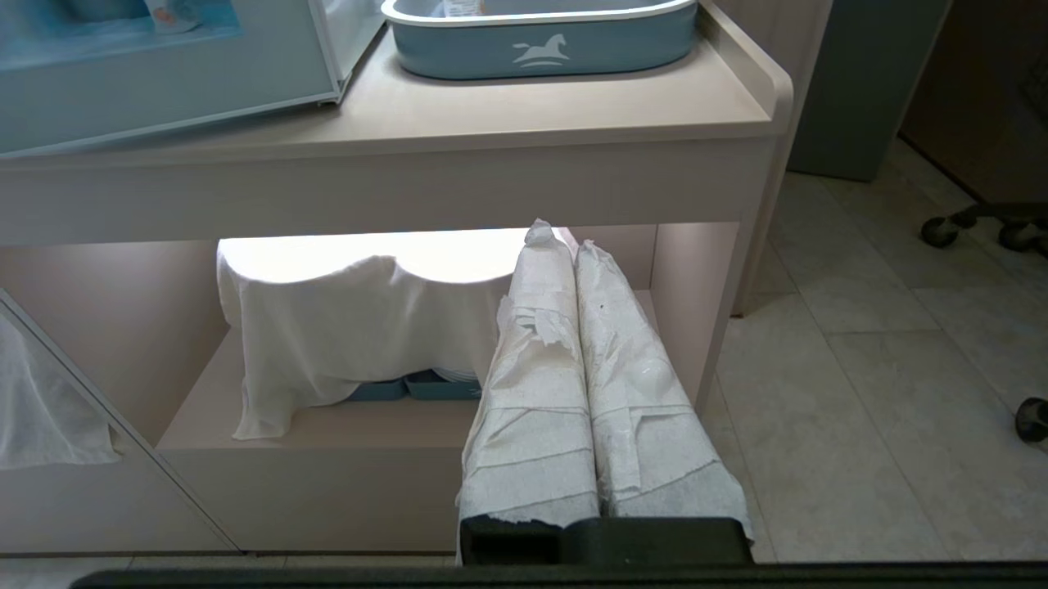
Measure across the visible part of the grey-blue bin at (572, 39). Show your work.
Physical size: about 31.4 cm
Endpoints: (395, 39), (694, 39)
Apparent size = 694 - 395 = 299 px
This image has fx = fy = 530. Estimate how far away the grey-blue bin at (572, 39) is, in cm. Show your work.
Distance from the camera = focal length * physical size / apparent size = 530 * 31.4 / 299 = 55.7 cm
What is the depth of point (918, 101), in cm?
204.0
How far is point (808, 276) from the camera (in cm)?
157.8
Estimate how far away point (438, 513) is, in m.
0.932
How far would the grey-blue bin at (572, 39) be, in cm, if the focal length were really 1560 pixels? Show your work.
Distance from the camera = focal length * physical size / apparent size = 1560 * 31.4 / 299 = 163.8 cm
